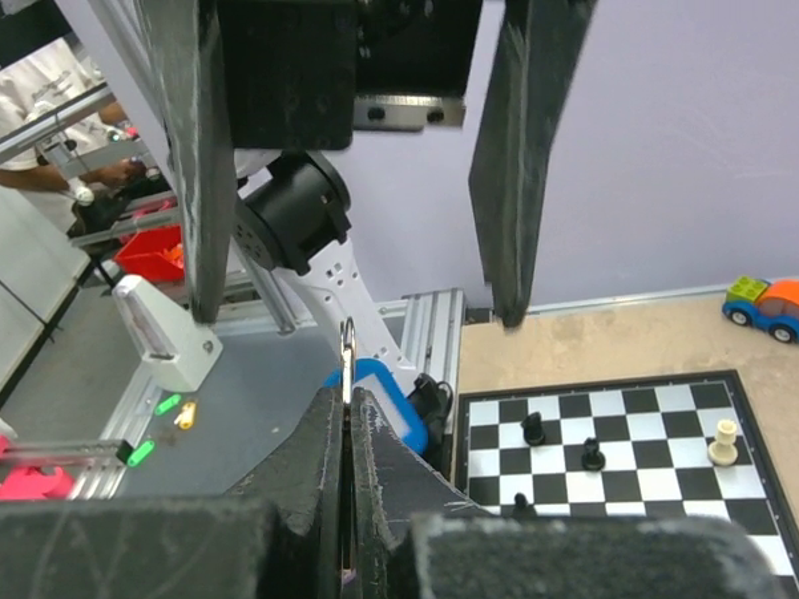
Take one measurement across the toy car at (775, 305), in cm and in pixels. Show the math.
True size ~ 6.2 cm
Edges: (766, 331), (786, 280)
Apparent size = sqrt((786 - 766)**2 + (331 - 280)**2) = 55 px
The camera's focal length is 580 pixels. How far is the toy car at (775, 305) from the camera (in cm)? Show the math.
Depth = focal length * true size / apparent size = 580 * 6.2 / 55 = 65.4 cm
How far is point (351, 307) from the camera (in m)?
0.540
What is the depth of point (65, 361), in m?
2.587
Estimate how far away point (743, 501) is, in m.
0.548
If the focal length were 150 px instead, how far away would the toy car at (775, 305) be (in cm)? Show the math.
Depth = focal length * true size / apparent size = 150 * 6.2 / 55 = 16.9 cm
